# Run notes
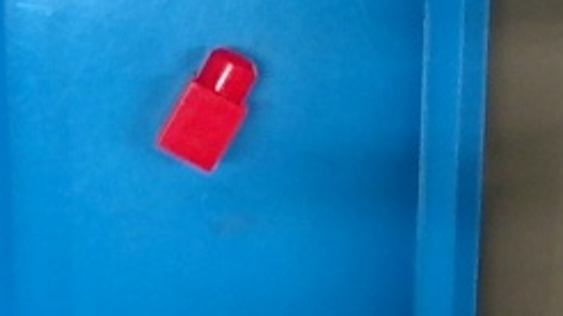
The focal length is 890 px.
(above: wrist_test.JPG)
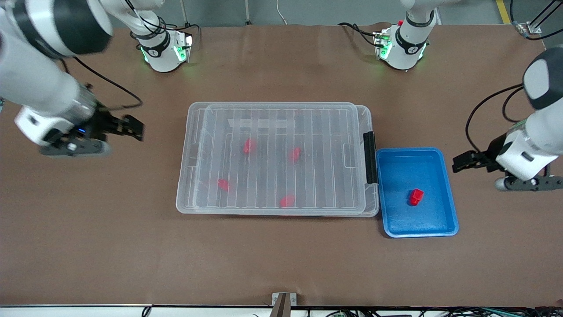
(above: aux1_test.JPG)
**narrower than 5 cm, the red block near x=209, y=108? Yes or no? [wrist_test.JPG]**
Yes.

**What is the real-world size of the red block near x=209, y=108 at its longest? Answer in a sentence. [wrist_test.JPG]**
Based on the photo, the length of the red block near x=209, y=108 is estimated at 6.0 cm.

